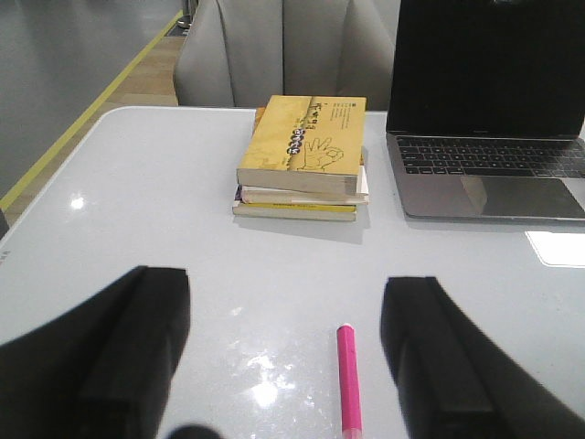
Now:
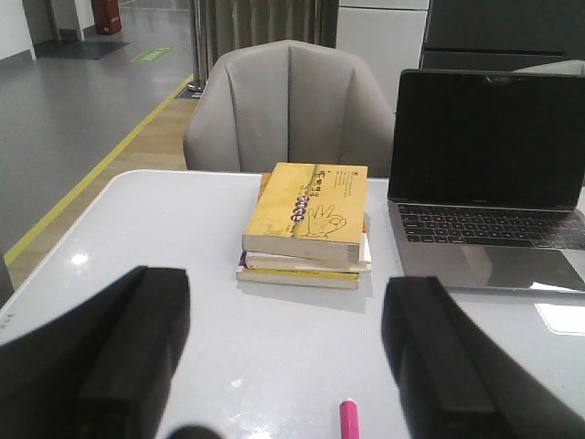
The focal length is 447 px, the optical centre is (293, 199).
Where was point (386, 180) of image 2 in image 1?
[384, 113]
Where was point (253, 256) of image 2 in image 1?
[249, 190]
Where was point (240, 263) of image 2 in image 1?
[236, 198]
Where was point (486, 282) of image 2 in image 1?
[485, 211]
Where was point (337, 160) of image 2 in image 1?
[335, 93]
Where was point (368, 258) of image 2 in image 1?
[366, 190]
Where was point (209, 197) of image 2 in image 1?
[203, 133]
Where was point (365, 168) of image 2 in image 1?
[363, 100]
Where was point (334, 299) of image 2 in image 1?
[331, 231]
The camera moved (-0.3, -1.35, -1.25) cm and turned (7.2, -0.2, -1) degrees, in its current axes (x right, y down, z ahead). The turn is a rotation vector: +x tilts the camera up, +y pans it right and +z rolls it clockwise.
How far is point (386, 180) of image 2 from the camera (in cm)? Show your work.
In image 1: (384, 113)
Lens distortion: small
Corrected for the turn = (384, 113) rotated by (-7.2, 0.2, 1) degrees = (385, 172)
Shift in y = 172 - 180 = -8 px, too small to triangulate
Depth ≈ 80.3 cm
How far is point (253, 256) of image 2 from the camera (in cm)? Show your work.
In image 1: (249, 190)
Lens distortion: small
Corrected for the turn = (249, 190) rotated by (-7.2, 0.2, 1) degrees = (250, 246)
Shift in y = 246 - 256 = -10 px
Pixels from centre = 246 - 199 = 47 px
Depth = (focal length × move down - pixels from centre × move ahead) / shift = (447 × (-1.35) - 47 × (-1.25)) / (-10) = (-603.45 - (-58.75)) / (-10) = -544.7 / (-10) = 54.5 cm
